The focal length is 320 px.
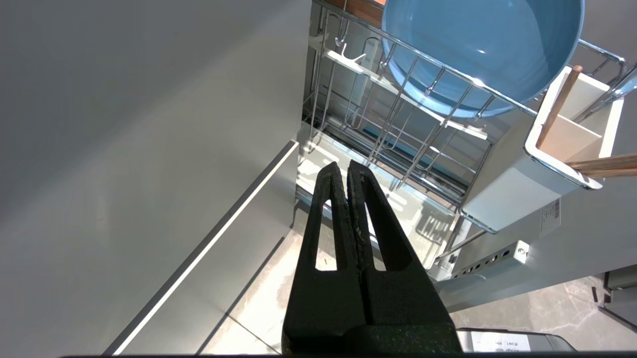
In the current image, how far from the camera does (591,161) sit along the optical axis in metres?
0.294

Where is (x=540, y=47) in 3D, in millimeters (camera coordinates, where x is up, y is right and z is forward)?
(146, 241, 346)

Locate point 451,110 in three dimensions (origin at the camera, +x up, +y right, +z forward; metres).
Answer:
(0.093, 0.171, 0.413)

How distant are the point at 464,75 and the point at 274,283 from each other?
622 millimetres

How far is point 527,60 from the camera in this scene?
0.359 metres

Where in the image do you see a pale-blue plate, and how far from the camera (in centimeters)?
(477, 55), 38.4 centimeters

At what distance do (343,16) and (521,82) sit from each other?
0.788 ft

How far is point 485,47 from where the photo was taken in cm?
37.7

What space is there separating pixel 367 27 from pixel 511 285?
463mm

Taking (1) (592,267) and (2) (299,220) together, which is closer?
(1) (592,267)

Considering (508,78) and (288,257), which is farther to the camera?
(288,257)

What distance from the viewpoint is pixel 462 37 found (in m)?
0.381

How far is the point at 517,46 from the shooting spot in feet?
1.180

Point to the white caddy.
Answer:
(512, 189)

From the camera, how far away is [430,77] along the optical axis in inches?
16.46

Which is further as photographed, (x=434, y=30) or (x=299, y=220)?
(x=299, y=220)

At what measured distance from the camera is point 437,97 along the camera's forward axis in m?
0.427

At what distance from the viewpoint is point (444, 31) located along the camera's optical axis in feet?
1.264

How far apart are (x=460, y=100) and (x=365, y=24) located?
161 mm
